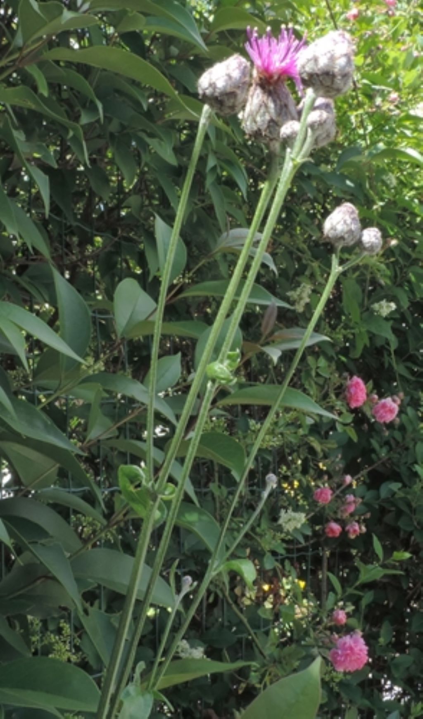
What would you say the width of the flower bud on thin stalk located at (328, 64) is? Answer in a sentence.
The flower bud on thin stalk located at (328, 64) is approximately 20 mm in width.
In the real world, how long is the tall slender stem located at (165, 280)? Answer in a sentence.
The physical length of the tall slender stem located at (165, 280) comes to roughly 140 mm.
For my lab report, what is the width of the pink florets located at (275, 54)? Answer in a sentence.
The pink florets located at (275, 54) measures 28 mm across.
